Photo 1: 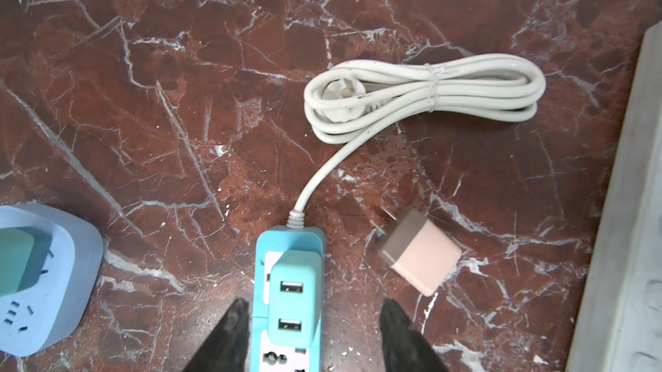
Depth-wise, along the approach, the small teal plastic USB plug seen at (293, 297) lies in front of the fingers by 3.6cm.
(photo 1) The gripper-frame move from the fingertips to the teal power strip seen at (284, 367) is 1.6cm left, 11.6cm down and 4.2cm forward.
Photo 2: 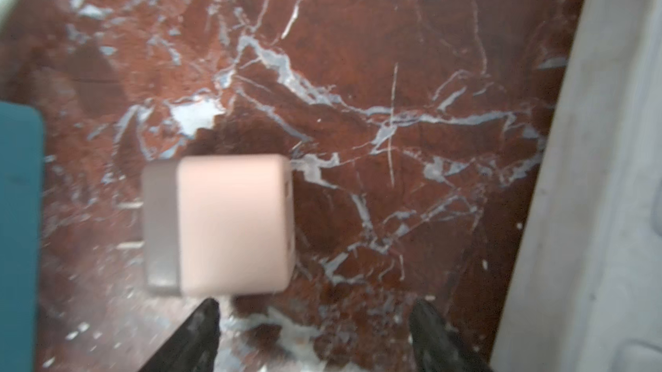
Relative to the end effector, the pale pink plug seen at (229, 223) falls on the left.
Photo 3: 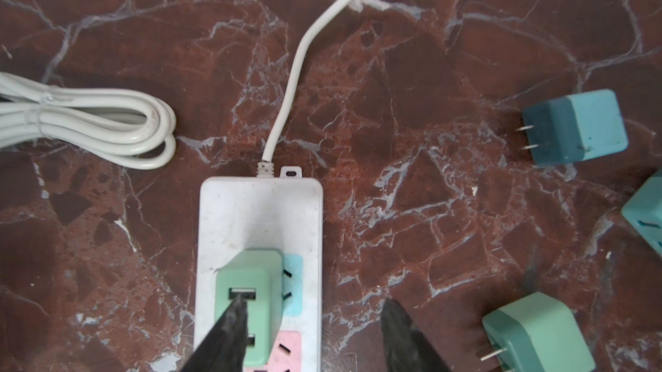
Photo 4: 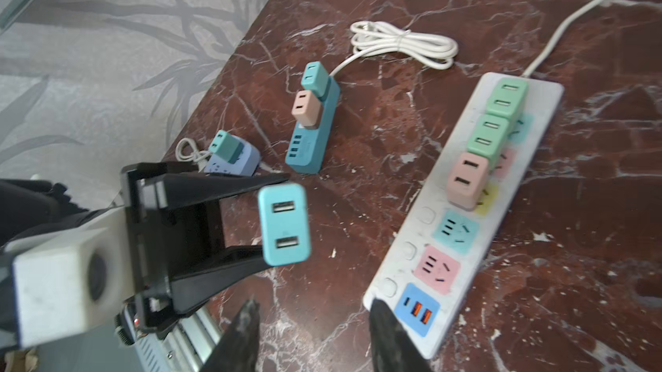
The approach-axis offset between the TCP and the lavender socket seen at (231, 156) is 36.7cm.
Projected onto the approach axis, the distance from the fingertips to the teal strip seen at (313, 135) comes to 33.2cm.
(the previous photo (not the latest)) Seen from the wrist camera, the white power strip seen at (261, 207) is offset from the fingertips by 2.9cm left.
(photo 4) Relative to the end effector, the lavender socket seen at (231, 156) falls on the left.
